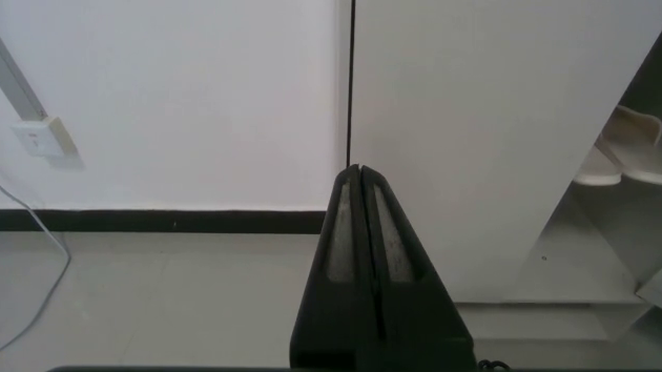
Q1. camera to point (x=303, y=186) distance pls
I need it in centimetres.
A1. Approximately 85.1cm.

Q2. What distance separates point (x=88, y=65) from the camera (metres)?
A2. Approximately 0.667m.

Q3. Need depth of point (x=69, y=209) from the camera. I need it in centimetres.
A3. Approximately 90.8cm.

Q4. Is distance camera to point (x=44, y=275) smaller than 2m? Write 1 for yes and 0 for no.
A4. 1

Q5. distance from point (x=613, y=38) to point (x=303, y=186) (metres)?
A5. Approximately 0.643m.

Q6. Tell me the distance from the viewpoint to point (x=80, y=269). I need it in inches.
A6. Approximately 34.1in.

